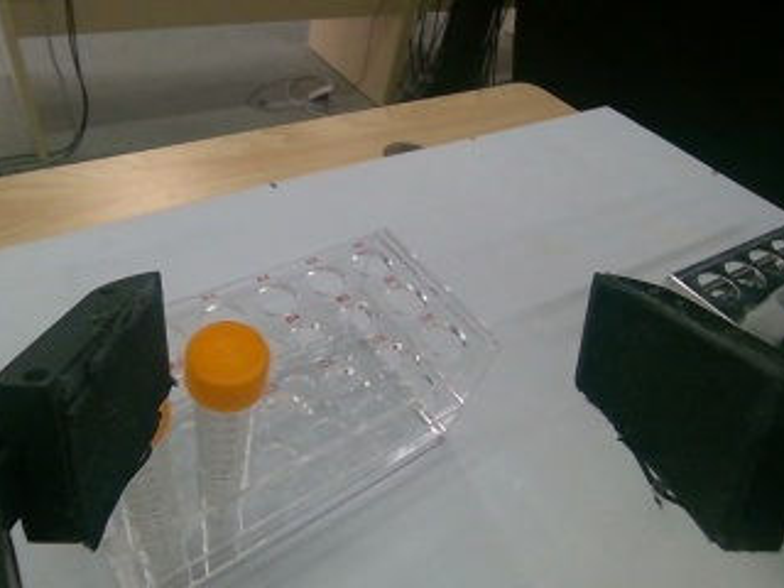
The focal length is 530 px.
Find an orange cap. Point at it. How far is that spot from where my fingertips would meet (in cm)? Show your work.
Where the fingertips would meet: at (365, 303), depth ~ 11.2 cm
Orange cap: at (226, 351), depth ~ 13.0 cm
Ahead = object depth - fingertip depth = 13.0 - 11.2 = 1.8 cm
Right of the fingertips ~ -3.2 cm
Down from the fingertips ~ 1.2 cm
Total distance = sqrt(ahead**2 + right**2 + down**2) = sqrt(1.8**2 + (-3.2)**2 + 1.2**2) = 3.9 cm
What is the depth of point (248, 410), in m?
0.136
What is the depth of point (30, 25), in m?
1.254
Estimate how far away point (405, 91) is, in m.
1.867
